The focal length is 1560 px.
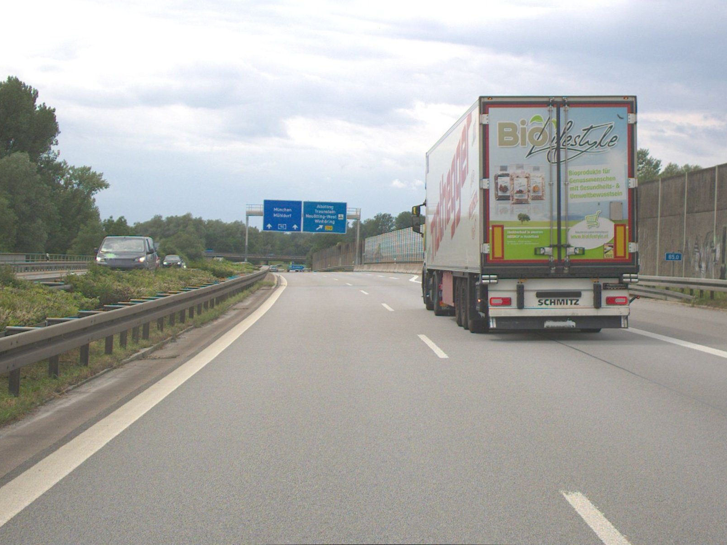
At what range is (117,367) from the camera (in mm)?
19428

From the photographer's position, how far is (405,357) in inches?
863

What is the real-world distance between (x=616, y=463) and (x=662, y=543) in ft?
9.84

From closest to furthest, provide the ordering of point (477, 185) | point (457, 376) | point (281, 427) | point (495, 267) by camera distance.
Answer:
point (281, 427) < point (457, 376) < point (495, 267) < point (477, 185)

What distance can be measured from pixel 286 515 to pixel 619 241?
52.9 feet

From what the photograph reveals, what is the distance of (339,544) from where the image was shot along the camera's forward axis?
8.04 metres

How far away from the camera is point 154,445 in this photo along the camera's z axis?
12.1 m

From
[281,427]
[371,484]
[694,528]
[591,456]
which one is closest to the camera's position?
[694,528]

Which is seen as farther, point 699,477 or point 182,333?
point 182,333

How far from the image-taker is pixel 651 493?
9.59 metres

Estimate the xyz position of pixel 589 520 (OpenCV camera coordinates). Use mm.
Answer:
(1257, 1369, 8657)

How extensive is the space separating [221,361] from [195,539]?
13149mm

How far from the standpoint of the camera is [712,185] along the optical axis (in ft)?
167

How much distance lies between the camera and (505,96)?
24275 millimetres

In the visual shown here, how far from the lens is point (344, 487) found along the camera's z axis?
32.9 feet

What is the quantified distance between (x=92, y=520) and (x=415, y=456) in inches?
126

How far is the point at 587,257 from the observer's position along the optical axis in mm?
24498

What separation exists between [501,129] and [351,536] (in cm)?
1661

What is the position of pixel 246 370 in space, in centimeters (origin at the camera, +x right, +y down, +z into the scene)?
(-145, 121, 1936)

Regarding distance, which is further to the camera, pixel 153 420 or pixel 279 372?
pixel 279 372

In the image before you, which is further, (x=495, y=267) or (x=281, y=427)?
(x=495, y=267)

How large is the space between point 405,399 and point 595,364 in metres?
5.05

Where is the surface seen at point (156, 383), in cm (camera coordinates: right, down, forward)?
(-233, 125, 1752)
